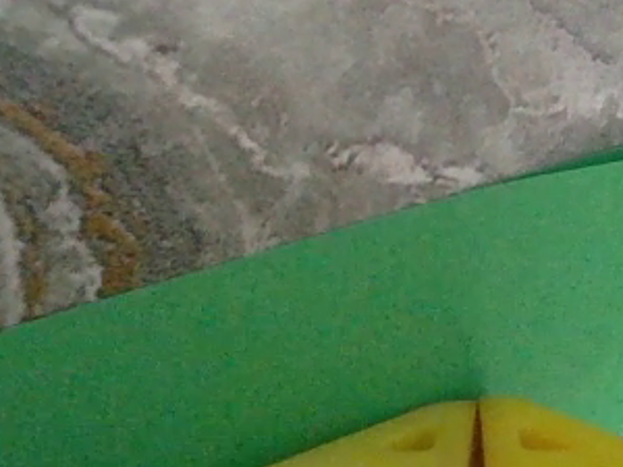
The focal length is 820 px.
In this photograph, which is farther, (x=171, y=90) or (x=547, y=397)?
(x=547, y=397)

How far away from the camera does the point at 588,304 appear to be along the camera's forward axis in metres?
0.093

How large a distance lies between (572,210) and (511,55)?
0.020 metres

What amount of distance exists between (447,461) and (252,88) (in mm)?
38

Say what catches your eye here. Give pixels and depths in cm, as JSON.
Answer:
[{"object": "sheet", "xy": [264, 345], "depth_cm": 7.5}]

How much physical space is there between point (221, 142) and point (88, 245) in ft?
0.040

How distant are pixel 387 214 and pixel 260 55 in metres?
0.020

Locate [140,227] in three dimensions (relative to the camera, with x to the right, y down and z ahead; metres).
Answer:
(-0.013, -0.001, 0.066)

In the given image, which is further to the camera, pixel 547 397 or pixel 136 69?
pixel 547 397

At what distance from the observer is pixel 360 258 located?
0.076 metres

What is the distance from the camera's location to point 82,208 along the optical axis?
2.50 inches

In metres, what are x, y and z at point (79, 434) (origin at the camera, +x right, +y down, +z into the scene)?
(-0.018, 0.016, 0.071)

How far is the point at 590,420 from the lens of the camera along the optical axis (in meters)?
0.103

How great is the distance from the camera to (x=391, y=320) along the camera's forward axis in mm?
80

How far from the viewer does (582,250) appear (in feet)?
0.292

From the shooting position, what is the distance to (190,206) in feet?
0.221

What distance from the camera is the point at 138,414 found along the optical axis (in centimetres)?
7.2
